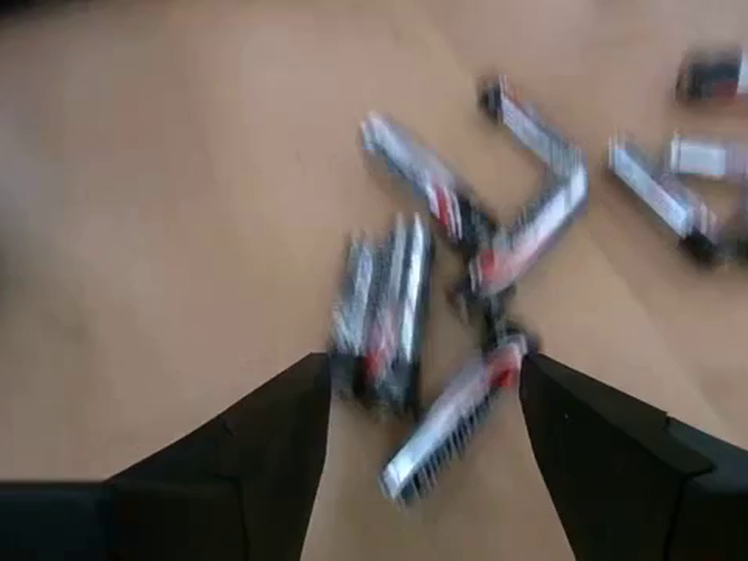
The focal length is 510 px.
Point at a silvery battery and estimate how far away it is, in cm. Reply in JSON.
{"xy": [490, 373], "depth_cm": 12.1}
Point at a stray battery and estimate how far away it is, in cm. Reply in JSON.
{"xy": [666, 195], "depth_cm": 13.3}
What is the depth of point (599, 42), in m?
0.17
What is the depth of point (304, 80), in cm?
17.6
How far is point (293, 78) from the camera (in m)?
0.18
